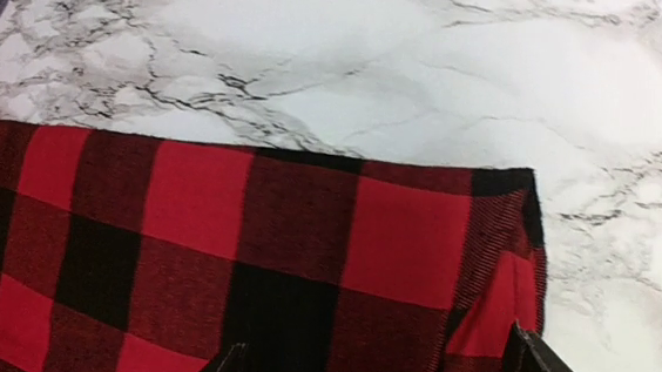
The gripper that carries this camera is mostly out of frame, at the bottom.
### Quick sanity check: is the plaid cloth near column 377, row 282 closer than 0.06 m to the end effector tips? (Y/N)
Y

